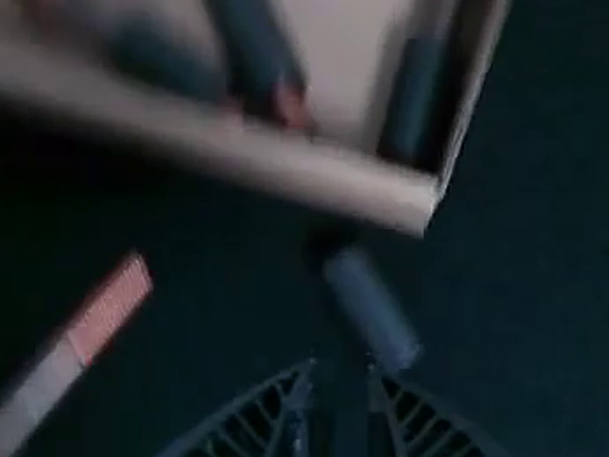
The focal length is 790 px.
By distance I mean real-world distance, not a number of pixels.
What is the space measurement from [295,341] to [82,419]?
65 millimetres

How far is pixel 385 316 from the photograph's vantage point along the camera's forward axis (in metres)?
0.231

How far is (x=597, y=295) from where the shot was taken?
0.756 feet

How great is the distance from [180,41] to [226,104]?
0.023 m

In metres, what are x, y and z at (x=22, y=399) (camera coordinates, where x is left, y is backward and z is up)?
(0.080, -0.236, -0.049)

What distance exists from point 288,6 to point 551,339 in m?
0.126

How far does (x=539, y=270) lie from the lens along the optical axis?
9.18 inches

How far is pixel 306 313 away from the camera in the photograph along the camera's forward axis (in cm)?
23.7

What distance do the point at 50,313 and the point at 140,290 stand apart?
0.027 metres

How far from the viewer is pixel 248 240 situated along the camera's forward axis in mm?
242

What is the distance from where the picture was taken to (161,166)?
248 millimetres

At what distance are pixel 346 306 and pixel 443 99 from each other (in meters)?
0.066

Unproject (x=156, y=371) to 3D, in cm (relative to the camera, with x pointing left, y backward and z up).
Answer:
(4.3, -23.7, -4.2)

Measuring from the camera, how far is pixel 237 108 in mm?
238

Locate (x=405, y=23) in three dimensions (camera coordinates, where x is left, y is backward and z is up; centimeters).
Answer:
(-3.0, -23.8, 6.1)

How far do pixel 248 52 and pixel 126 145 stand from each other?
1.88 inches

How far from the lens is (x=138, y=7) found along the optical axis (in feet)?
0.798

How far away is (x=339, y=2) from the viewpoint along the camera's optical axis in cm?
24.1
